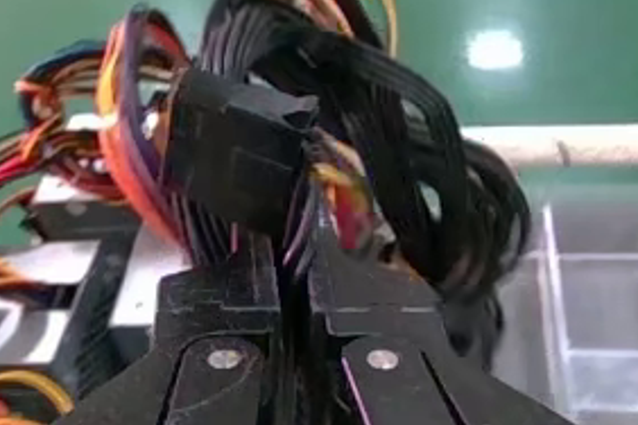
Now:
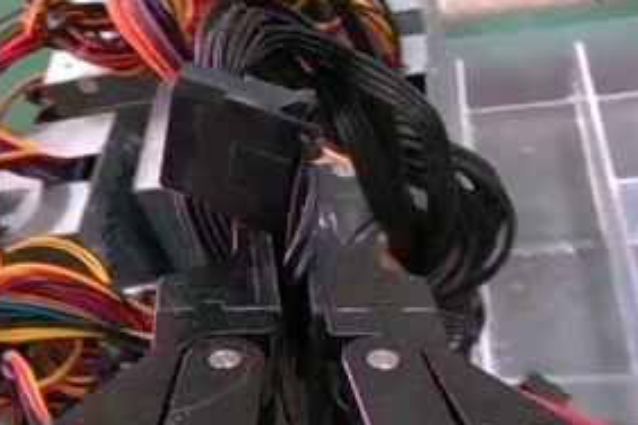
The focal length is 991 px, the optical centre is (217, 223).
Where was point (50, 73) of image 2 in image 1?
[41, 192]
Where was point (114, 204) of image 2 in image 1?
[89, 333]
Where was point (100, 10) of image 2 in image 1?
[95, 141]
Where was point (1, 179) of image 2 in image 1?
out of view
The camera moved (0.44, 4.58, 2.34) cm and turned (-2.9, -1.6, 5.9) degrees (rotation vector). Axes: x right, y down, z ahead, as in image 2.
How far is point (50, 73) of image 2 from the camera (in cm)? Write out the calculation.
In image 1: (41, 192)
Lens distortion: small
With the camera's turn undone = (41, 192) rotated by (2.9, 1.6, -5.9) degrees = (64, 159)
Shift in y = 159 - 73 = 86 px
Pixels from centre = 159 - 223 = -64 px
Depth = (focal length × move down - pixels from centre × move ahead) / shift = (991 × 4.58 - (-64) × 2.34) / 86 = (4538.78 - (-149.76)) / 86 = 4688.54 / 86 = 54.5 cm
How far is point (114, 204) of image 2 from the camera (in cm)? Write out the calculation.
In image 1: (89, 333)
Lens distortion: small
With the camera's turn undone = (89, 333) rotated by (2.9, 1.6, -5.9) degrees = (127, 293)
Shift in y = 293 - 204 = 89 px
Pixels from centre = 293 - 223 = 70 px
Depth = (focal length × move down - pixels from centre × move ahead) / shift = (991 × 4.58 - 70 × 2.34) / 89 = (4538.78 - 163.8) / 89 = 4374.98 / 89 = 49.2 cm
